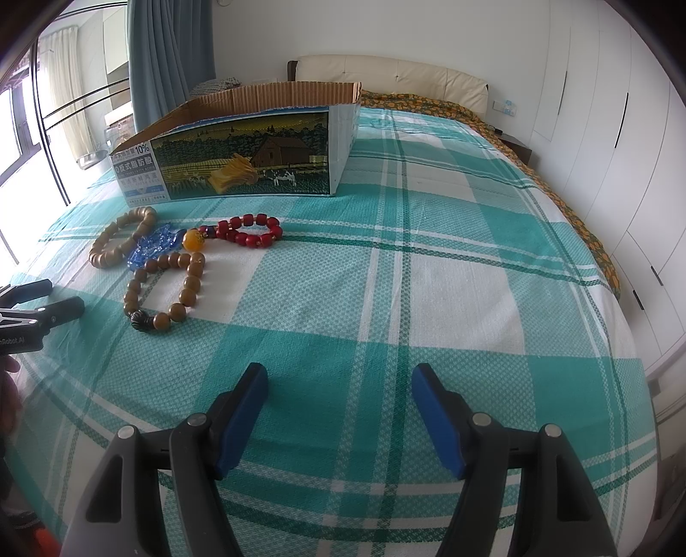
Give the depth of the spot at (258, 461) relative to the camera.
Answer:
3.7 inches
I want to know how far the spot at (183, 403) is from the camera.
Answer:
4.3 inches
Does the spot at (488, 327) fall at a range of less than 2.4 inches from the camera?
Answer:
no
What distance is the spot at (194, 403) from the camera at?
Answer:
4.3 inches
What's the camera depth reading for the spot at (322, 89)?
Answer:
11.4 inches
Measure how far the spot at (258, 461) and the spot at (183, 403) are from each other.
Answer:
1.9 inches
